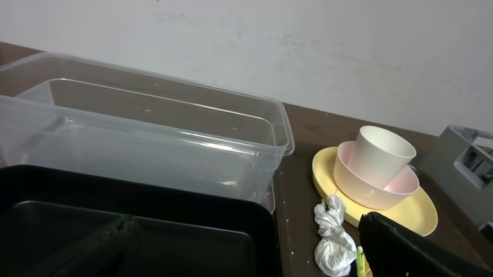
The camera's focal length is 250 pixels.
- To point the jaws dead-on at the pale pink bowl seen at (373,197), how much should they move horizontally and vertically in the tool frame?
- 16.8 centimeters to the right / 14.5 centimeters down.
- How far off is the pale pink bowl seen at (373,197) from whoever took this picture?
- About 33.4 centimeters.
